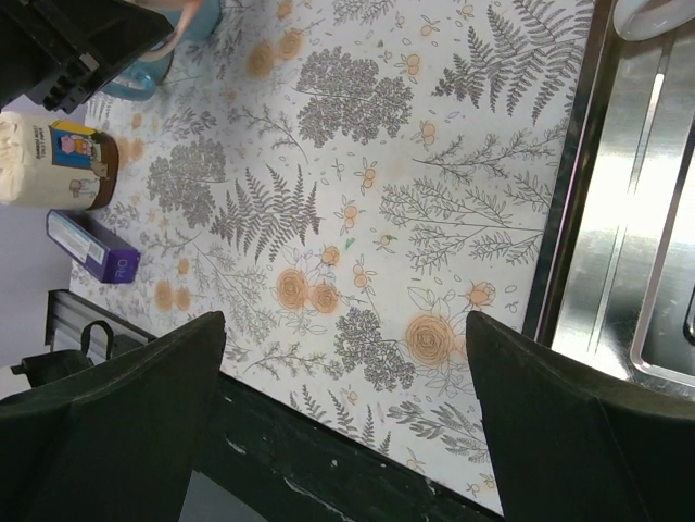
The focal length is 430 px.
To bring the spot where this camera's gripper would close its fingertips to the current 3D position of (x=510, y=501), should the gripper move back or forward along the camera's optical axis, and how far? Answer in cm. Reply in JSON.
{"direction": "back", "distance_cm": 4.3}

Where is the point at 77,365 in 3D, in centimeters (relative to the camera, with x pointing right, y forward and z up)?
(-29.2, 45.7, -10.8)

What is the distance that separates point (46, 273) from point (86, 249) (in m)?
0.204

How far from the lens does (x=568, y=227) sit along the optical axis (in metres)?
0.277

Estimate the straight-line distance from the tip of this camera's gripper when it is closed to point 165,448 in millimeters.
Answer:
68

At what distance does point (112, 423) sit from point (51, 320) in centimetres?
79.1

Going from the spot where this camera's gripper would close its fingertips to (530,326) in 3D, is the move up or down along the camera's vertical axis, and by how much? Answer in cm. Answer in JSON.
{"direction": "down", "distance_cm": 2.2}

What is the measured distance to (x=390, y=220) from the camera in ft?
1.162

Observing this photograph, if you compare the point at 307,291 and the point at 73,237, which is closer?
the point at 307,291

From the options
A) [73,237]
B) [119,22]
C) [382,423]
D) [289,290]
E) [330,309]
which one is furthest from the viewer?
[73,237]

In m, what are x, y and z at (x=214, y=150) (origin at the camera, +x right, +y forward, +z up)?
(-0.150, 0.479, 0.129)

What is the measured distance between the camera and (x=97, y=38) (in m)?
0.271

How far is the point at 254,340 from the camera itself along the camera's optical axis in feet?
1.458

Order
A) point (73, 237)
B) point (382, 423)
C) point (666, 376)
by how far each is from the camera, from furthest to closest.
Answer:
point (73, 237) → point (382, 423) → point (666, 376)

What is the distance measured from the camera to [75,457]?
69 millimetres

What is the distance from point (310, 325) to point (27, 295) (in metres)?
0.558

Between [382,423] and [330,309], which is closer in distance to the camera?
[382,423]

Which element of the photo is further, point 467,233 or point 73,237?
point 73,237

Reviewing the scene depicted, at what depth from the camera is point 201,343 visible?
12.6 centimetres

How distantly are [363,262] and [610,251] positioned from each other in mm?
184

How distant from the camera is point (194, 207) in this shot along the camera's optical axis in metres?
0.500

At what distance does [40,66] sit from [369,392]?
0.325 meters

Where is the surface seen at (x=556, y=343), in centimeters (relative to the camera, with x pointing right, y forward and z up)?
(13.9, 28.2, -5.1)

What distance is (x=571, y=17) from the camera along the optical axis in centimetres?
27.7

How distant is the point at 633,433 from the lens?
2.38 inches

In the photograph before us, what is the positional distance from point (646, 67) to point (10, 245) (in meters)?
0.805

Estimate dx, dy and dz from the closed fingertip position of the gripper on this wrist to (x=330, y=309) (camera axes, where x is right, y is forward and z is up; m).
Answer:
(-0.014, 0.240, -0.020)
